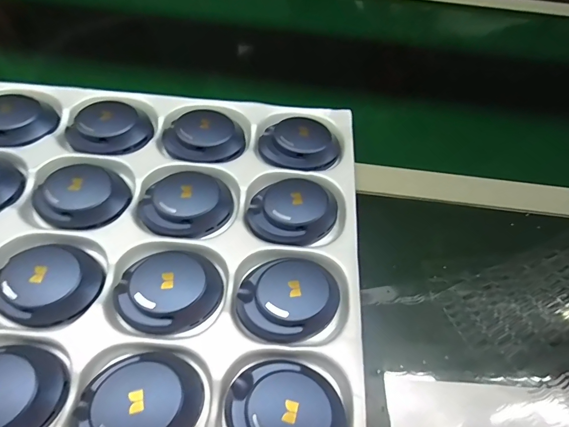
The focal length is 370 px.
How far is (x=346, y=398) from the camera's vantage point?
1.000 ft

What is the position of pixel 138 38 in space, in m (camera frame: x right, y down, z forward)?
(-0.350, -0.420, 0.892)

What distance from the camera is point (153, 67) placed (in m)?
0.947

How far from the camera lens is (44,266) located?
0.331 meters

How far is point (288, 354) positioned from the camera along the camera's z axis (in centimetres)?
31.9

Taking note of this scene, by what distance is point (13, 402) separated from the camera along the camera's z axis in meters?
0.283

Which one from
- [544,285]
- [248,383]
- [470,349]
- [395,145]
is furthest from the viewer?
[395,145]

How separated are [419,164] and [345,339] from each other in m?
0.688

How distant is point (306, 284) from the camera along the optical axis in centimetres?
33.3

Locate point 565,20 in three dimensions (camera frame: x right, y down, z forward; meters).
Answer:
(0.507, -0.349, 0.652)

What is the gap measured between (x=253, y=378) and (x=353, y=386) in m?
0.083

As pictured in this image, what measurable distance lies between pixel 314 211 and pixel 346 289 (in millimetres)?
83

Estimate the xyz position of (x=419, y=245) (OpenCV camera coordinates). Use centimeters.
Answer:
(14.5, 3.4, 39.3)

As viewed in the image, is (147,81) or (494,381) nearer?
(494,381)

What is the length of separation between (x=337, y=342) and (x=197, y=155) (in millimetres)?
251

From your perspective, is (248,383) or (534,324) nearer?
(248,383)

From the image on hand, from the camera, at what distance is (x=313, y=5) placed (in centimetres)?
69.0

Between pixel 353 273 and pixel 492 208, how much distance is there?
7.76 inches

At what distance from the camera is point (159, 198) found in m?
0.375

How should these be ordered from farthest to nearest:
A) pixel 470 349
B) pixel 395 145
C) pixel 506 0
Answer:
1. pixel 395 145
2. pixel 506 0
3. pixel 470 349

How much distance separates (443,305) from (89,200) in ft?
1.211

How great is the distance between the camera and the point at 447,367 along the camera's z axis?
0.332 m

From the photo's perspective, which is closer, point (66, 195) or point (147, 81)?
point (66, 195)
